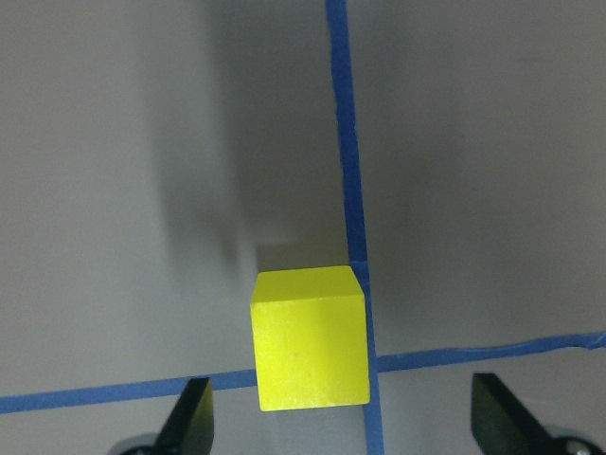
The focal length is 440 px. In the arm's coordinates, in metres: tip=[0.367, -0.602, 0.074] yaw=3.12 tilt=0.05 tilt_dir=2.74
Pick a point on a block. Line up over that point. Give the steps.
Block: pixel (310, 351)
Spot straight below the gripper: (331, 351)
Offset right in the picture ≈ -0.009 m
Offset up in the picture ≈ 0.001 m
Picture right, in the arm's axes = (cos(yaw), sin(yaw)) = (cos(3.12), sin(3.12)) = (-1.000, 0.022)
Picture up, in the arm's axes = (-sin(yaw), cos(yaw)) = (-0.022, -1.000)
Move = offset right × picture right + offset up × picture up = -0.009 × (-1.000, 0.022) + 0.001 × (-0.022, -1.000) = (0.009, -0.001) m
New position = tip + move = (0.367, -0.602) + (0.009, -0.001) = (0.376, -0.603) m
Length of the move = √(0.009² + (-0.001)²) = 0.009 m
Lined up to begin with (within 0.02 m)? 0.009 < 0.02, so yes
